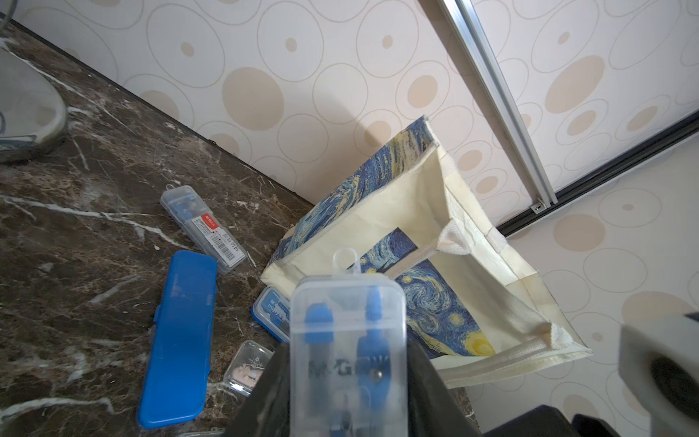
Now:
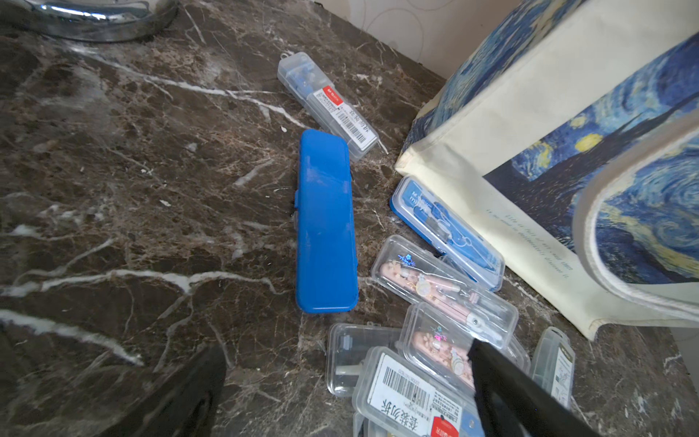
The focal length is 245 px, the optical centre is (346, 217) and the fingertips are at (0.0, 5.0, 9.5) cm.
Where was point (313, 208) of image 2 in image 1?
[172, 322]
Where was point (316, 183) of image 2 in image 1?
[180, 298]
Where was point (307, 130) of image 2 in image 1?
[180, 250]
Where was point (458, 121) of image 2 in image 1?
[301, 252]
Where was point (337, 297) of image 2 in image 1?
[182, 407]
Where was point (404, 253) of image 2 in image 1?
[254, 356]
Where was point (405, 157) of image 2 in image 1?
[269, 270]
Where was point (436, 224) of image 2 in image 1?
[288, 327]
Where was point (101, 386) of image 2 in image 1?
out of view
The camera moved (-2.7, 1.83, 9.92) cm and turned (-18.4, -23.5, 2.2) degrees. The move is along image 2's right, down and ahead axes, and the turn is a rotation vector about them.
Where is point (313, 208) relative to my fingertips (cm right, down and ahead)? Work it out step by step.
Same point in image 1: (172, 322)
Lens distortion: small, but non-square pixels can throw off triangulation
Estimated depth ≈ 21.2 cm
Right of the camera = (x − centre x) × depth / focal length = (313 − 346) × 21.2 / 245 = -2.9 cm
Down from the camera = (y − centre y) × depth / focal length = (208 − 217) × 21.2 / 245 = -0.8 cm
From the fingertips = (right, down, depth) − fingertips = (-2.9, -0.8, 21.2) − (0.0, 5.0, 9.5) = (-2.9, -5.8, 11.7) cm
If I closed now, would that point be between the fingertips? no
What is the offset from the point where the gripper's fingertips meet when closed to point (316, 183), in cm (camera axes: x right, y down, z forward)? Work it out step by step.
Same point in image 1: (180, 298)
Lens distortion: small, but non-square pixels can throw off triangulation
Estimated depth ≈ 22.1 cm
Right of the camera ≈ -2.7 cm
Down from the camera ≈ -2.9 cm
From the fingertips = (right, down, depth) − fingertips = (-2.7, -2.9, 22.1) − (0.0, 5.0, 9.5) = (-2.7, -7.9, 12.6) cm
If I closed now, would that point be between the fingertips? no
